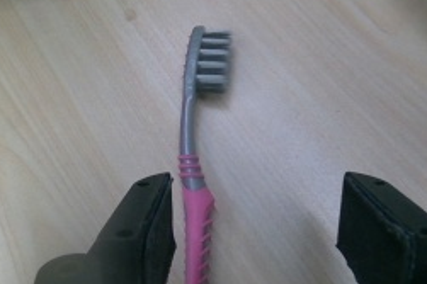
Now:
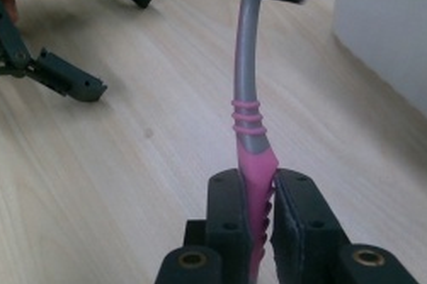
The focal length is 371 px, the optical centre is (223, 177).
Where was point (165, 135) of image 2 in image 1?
[152, 17]
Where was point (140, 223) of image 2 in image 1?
[118, 128]
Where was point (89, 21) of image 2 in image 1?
out of view
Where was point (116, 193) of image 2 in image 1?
[88, 90]
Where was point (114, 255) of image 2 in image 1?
[85, 167]
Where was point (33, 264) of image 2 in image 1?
out of view
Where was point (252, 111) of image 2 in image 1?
moved
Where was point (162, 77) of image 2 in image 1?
out of view
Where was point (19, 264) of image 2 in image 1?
out of view
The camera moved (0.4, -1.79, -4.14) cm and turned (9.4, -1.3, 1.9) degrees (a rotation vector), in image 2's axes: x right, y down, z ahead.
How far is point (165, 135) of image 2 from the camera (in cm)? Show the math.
In image 1: (152, 17)
Lens distortion: small
Without the rotation = (152, 17) rotated by (-9.4, 1.3, -1.9) degrees = (160, 88)
Parallax in y = 88 - 135 = -47 px
Pixels from centre = 88 - 177 = -89 px
Depth = (focal length × move down - pixels from centre × move ahead) / parallax = (371 × (-1.79) - (-89) × (-4.14)) / (-47) = (-664.09 - 368.46) / (-47) = -1032.55 / (-47) = 22.0 cm
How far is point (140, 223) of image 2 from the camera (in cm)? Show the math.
In image 1: (118, 128)
Lens distortion: small
Without the rotation = (118, 128) rotated by (-9.4, 1.3, -1.9) degrees = (127, 193)
Parallax in y = 193 - 223 = -30 px
Pixels from centre = 193 - 177 = 16 px
Depth = (focal length × move down - pixels from centre × move ahead) / parallax = (371 × (-1.79) - 16 × (-4.14)) / (-30) = (-664.09 - (-66.24)) / (-30) = -597.85 / (-30) = 19.9 cm
